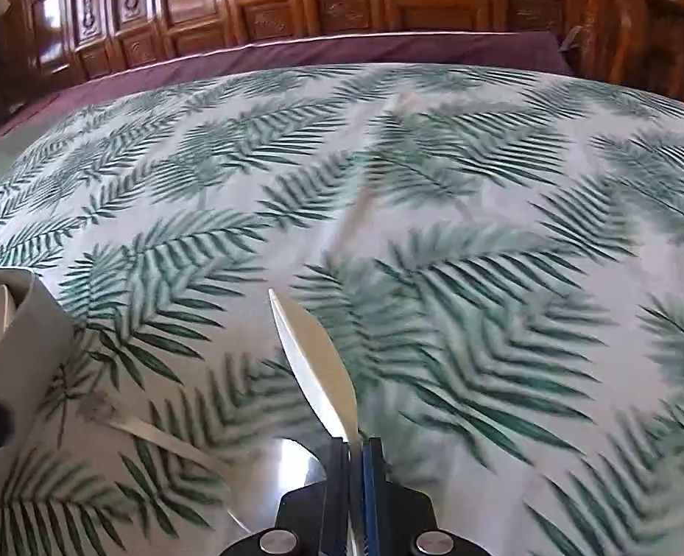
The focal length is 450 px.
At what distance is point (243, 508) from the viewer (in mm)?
179

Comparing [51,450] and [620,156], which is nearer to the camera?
[51,450]

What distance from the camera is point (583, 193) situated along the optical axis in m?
0.303

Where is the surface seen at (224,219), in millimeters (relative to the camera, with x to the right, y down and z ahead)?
(-88, -46, 336)

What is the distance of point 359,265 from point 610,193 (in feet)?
0.671

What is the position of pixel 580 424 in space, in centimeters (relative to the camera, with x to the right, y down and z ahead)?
(11.2, 6.6, 18.3)

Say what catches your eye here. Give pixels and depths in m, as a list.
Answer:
- tablecloth (578, 286): 0.241 m
- spoon (316, 372): 0.141 m

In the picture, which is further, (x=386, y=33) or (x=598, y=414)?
(x=386, y=33)

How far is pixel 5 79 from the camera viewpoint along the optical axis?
1.431 m

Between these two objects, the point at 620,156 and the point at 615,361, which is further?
the point at 620,156

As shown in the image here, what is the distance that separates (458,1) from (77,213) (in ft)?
3.297

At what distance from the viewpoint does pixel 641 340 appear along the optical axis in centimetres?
20.8

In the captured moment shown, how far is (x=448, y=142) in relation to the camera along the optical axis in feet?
1.216

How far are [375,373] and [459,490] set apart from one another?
0.072 meters

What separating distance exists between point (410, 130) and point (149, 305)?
0.867 ft

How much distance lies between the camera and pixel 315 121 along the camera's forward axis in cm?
43.3

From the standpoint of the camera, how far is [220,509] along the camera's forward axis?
0.181 m

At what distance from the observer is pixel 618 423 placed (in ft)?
0.587
